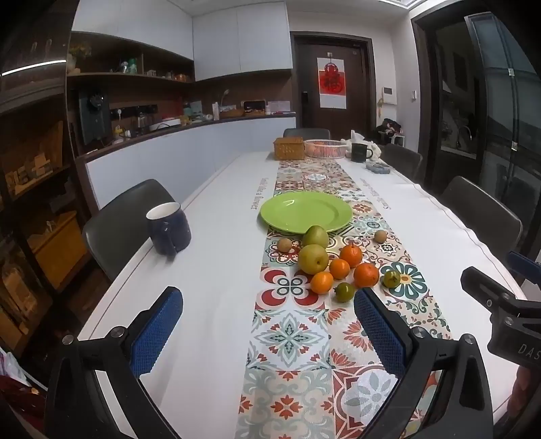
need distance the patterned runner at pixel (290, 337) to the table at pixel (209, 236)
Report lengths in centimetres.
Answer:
29.8
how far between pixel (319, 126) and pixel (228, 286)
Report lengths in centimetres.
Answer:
246.0
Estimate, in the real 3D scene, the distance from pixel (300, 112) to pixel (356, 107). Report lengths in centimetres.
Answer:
72.4
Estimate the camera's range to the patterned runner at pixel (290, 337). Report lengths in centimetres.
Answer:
23.6
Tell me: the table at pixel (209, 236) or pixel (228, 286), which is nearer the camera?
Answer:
pixel (228, 286)
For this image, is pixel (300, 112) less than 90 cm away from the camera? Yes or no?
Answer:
no
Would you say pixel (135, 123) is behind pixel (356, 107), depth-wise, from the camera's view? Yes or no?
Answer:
no
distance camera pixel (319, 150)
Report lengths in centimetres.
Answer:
104.1
